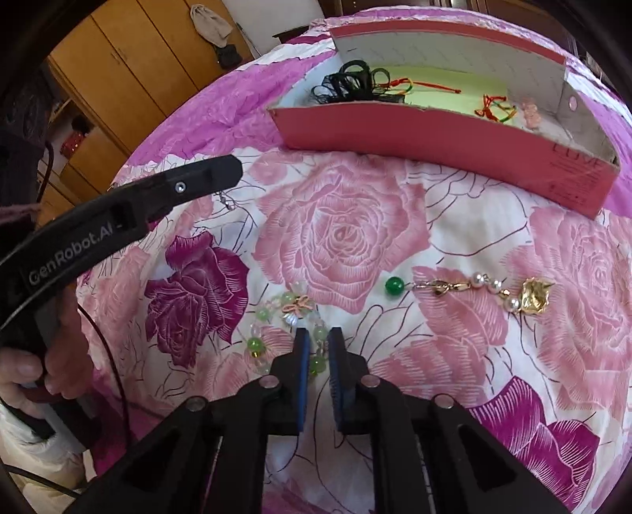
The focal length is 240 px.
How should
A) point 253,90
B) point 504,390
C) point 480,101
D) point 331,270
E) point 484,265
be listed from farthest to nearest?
point 253,90
point 480,101
point 331,270
point 484,265
point 504,390

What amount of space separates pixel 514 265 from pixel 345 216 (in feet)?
0.330

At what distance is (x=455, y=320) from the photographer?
0.093m

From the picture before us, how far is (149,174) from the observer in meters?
0.270

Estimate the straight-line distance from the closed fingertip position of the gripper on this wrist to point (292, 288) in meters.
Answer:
0.033

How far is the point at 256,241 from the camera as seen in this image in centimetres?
15.0

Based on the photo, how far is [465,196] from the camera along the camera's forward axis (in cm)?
11.8

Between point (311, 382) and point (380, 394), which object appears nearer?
point (380, 394)

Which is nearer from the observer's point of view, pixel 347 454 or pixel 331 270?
pixel 347 454

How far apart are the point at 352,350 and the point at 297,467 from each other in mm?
62

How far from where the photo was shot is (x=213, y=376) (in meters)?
0.115

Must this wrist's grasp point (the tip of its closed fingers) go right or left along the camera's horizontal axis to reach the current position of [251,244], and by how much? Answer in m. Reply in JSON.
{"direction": "left", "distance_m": 0.042}

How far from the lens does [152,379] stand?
0.412 feet

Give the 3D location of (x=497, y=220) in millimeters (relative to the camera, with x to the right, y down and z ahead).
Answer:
(100, -31, 104)

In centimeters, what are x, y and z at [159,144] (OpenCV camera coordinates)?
(-29.8, -25.0, 34.0)

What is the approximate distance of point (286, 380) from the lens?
0.080m

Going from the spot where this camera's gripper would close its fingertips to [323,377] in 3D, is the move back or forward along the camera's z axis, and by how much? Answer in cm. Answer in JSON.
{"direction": "back", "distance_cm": 2.8}

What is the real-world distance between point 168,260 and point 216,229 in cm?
4.7

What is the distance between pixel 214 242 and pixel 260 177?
6.6 centimetres

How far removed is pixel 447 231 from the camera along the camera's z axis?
0.115m

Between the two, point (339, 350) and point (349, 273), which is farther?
point (349, 273)

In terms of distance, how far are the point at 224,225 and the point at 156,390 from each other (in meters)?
0.126

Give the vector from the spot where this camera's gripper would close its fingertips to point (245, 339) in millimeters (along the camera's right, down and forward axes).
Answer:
(-38, -3, -9)

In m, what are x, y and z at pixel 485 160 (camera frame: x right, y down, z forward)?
(0.103, -0.070, 0.109)

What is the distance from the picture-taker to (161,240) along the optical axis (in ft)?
0.606

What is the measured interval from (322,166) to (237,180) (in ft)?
0.258

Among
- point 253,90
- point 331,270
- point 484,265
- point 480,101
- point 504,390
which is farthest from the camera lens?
point 253,90
